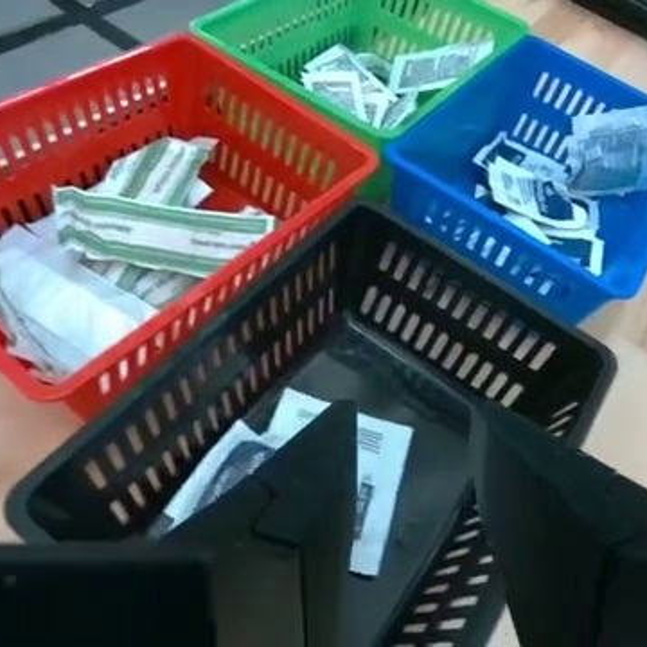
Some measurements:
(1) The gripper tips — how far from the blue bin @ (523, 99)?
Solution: 0.280 m
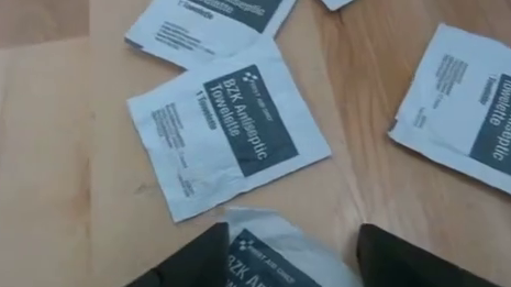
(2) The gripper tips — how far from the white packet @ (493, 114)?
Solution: 0.063 m
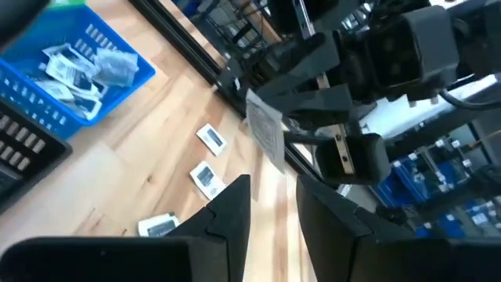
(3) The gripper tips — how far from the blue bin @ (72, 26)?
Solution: 0.343 m
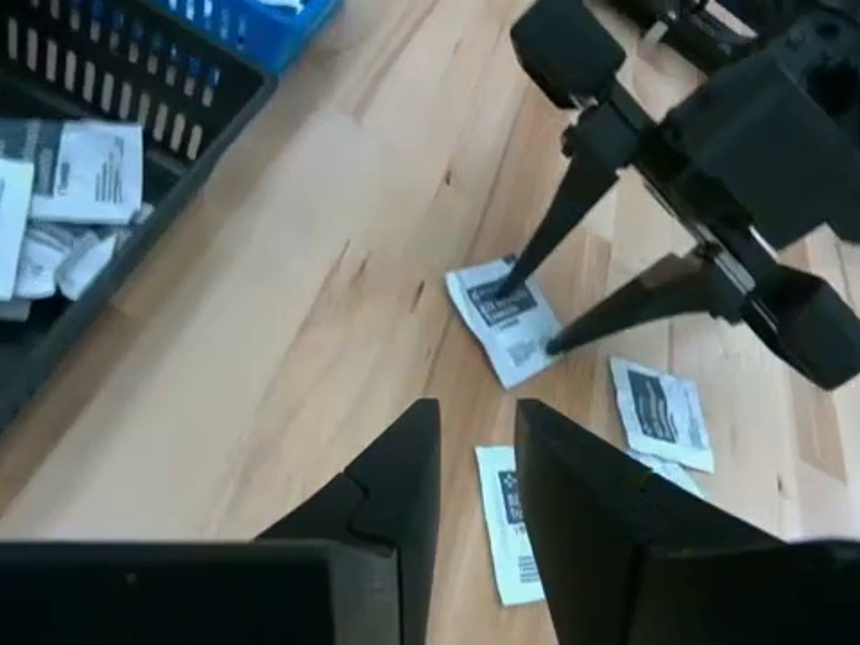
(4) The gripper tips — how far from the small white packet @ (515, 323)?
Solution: 0.161 m
